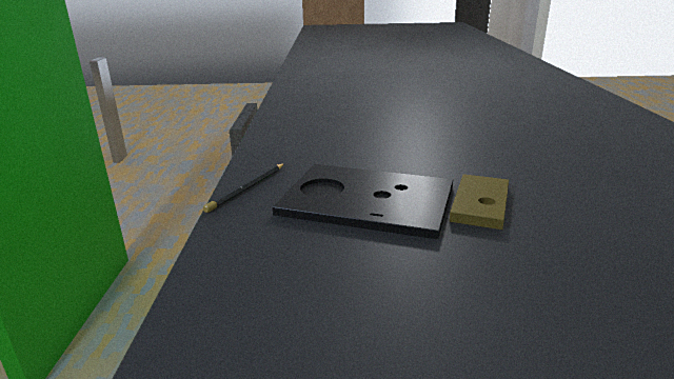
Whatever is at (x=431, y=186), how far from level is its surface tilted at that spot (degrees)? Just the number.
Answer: 0
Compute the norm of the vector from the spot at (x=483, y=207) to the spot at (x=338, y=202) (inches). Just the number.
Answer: 5.0
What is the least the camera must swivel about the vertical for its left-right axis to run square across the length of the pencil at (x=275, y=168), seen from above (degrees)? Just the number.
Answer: 30
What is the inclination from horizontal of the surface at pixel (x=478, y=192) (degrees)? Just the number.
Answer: 1
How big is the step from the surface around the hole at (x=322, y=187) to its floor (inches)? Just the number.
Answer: 0.2
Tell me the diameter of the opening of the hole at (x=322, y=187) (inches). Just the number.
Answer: 1.7
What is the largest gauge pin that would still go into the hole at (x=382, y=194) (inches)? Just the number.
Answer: 0.7
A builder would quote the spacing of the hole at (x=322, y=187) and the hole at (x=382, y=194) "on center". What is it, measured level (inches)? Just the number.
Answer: 2.3
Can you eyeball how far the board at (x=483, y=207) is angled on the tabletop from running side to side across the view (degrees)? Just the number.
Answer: 69
